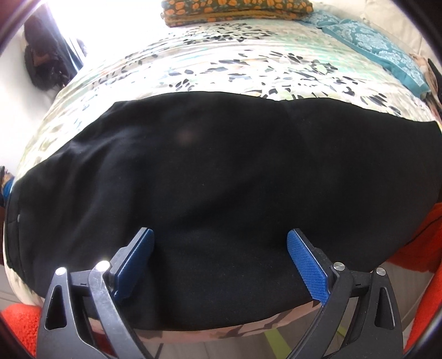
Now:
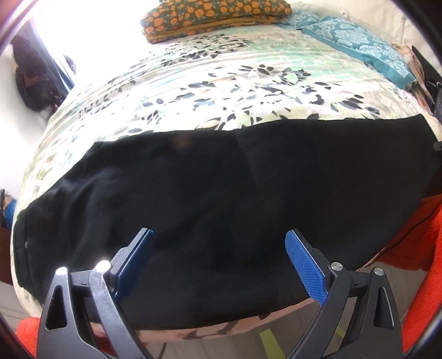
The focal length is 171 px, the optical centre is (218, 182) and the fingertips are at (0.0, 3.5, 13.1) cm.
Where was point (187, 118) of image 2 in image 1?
[225, 87]
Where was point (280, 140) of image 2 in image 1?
[329, 117]
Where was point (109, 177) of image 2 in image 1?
[132, 136]
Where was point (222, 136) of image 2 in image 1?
[269, 105]
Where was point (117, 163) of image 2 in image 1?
[143, 123]
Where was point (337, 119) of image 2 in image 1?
[371, 109]
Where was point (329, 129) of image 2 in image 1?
[367, 117]
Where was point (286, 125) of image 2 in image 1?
[332, 105]
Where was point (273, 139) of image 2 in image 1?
[324, 115]
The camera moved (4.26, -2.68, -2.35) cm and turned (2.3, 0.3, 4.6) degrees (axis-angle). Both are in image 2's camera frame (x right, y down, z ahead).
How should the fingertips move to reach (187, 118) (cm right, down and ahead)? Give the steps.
In image 1: (225, 87)
Lens distortion: noticeable, but triangulation still works here
Corrected for the turn = (225, 87) rotated by (-2.3, -0.3, -4.6) degrees = (217, 96)
Shift in x = 217 − 187 = 30 px
Pixels from centre = 217 − 218 = -1 px
Depth = (focal length × move right − pixels from centre × move ahead) ÷ shift = (171 × 4.26 − (-1) × (-2.35)) ÷ 30 = (728.46 − 2.35) ÷ 30 = 726.11 ÷ 30 = 24.2 cm
Right of the camera ≈ -4.7 cm
Down from the camera ≈ -9.7 cm
Offset = (right, down, depth) − fingertips = (-4.7, -9.7, 24.2) − (0.0, 3.5, 13.1) = (-4.7, -13.2, 11.1) cm
Between the fingers? no
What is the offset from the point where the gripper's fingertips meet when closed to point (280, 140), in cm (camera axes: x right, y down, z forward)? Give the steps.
In image 1: (329, 117)
Lens distortion: too large to triangulate
Depth by eye ≈ 16.8 cm
Right of the camera ≈ 6.5 cm
Down from the camera ≈ -4.5 cm
Offset = (right, down, depth) − fingertips = (6.5, -4.5, 16.8) − (0.0, 3.5, 13.1) = (6.5, -8.0, 3.7) cm
Between the fingers? no
